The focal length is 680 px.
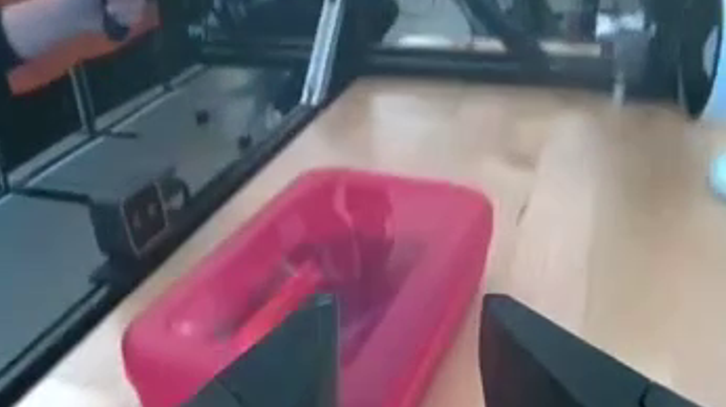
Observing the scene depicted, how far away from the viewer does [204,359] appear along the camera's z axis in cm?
29.7

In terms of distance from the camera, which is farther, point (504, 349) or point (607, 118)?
point (607, 118)

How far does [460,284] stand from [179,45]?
61.4 cm

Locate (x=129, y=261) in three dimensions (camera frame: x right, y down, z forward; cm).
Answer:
(-15.5, 3.8, 45.1)

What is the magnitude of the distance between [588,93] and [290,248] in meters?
0.436

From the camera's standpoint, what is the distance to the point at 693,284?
1.398ft

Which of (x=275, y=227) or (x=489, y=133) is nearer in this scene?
(x=275, y=227)

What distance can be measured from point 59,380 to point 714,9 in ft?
1.551

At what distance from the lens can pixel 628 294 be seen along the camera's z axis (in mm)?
419

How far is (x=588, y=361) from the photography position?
0.271 ft

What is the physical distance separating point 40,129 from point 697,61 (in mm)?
2419

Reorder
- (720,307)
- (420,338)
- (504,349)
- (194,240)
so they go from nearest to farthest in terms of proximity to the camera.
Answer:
(504,349)
(420,338)
(720,307)
(194,240)

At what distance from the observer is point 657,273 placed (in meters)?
0.437

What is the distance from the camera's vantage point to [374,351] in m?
0.296

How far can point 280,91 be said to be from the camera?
78.0 centimetres

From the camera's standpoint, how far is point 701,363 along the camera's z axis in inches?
14.23

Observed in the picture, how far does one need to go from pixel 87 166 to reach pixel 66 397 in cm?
228.5

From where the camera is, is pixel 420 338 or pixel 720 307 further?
pixel 720 307

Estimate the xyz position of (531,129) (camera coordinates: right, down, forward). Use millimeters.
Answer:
(161, -71, 660)

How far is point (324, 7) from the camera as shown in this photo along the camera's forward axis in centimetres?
78.1

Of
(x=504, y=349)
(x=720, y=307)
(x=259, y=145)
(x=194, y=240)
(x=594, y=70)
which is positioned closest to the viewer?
(x=504, y=349)

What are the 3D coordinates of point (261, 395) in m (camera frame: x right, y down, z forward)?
(-0.011, 0.020, 0.071)

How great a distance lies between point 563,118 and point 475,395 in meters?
0.403
